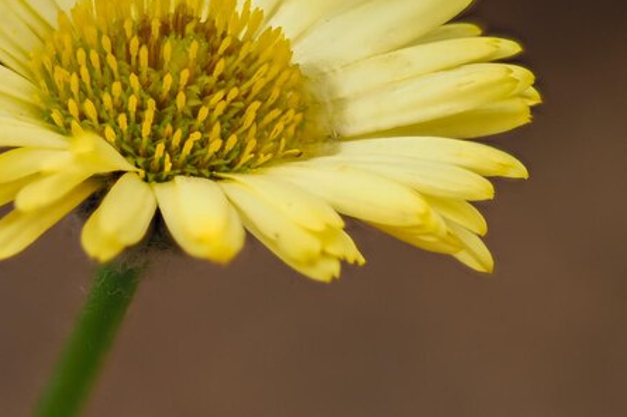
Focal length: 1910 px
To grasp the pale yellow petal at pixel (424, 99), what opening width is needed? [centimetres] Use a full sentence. The real width of the pale yellow petal at pixel (424, 99) is roughly 0.3cm.
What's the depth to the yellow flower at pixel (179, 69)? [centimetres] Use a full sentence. From where the picture was taken, the yellow flower at pixel (179, 69) is about 11.2cm away.
